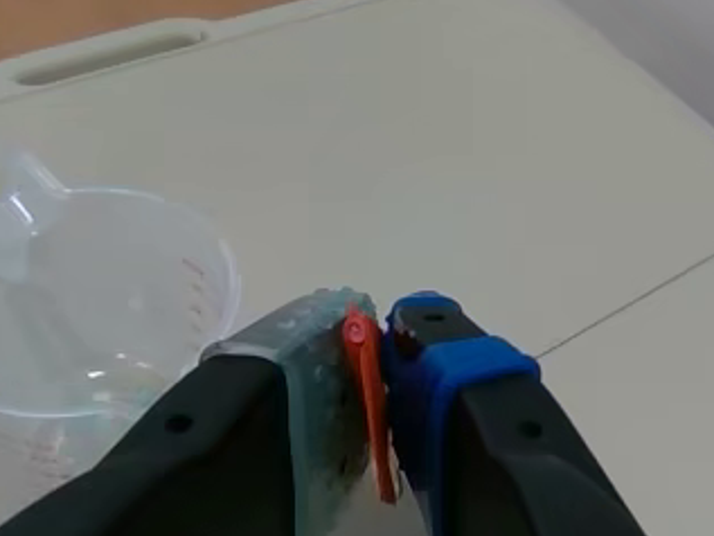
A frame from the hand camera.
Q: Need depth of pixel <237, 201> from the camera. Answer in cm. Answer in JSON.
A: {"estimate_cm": 43}
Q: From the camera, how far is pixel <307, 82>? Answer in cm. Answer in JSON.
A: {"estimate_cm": 49}
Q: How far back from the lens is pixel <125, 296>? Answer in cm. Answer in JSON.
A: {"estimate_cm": 33}
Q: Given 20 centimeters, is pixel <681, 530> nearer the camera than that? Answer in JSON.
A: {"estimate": false}
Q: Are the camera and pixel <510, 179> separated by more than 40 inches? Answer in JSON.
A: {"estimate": false}
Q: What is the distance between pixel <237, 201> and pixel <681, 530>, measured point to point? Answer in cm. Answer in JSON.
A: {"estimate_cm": 25}
